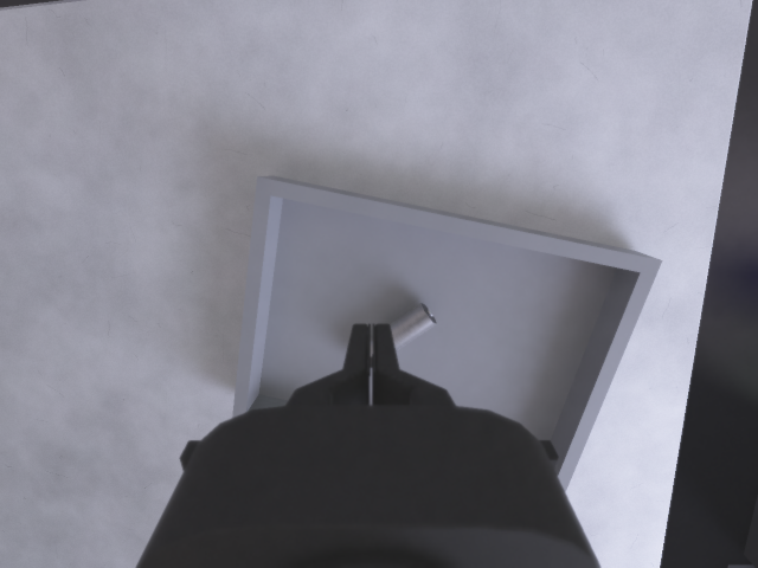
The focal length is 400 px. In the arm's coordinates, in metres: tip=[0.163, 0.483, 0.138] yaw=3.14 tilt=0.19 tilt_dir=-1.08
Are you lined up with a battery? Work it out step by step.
Battery: at (410, 326)
Going straight down, the gripper lands at: (384, 289)
Offset right in the image ≈ 0.015 m
Offset up in the image ≈ -0.016 m
Image right, in the arm's axes = (cos(yaw), sin(yaw)) = (cos(3.14), sin(3.14)) = (-1.000, 0.002)
Image up, in the arm's axes = (-sin(yaw), cos(yaw)) = (-0.002, -1.000)
Move = offset right × image right + offset up × image up = 0.015 × (-1.000, 0.002) + (-0.016) × (-0.002, -1.000) = (-0.015, 0.016) m
Target = tip + move = (0.163, 0.483) + (-0.015, 0.016) = (0.148, 0.499) m
Length of the move = √((-0.015)² + 0.016²) = 0.022 m
Lined up (within 0.02 m)? 0.022 ≥ 0.02, so no
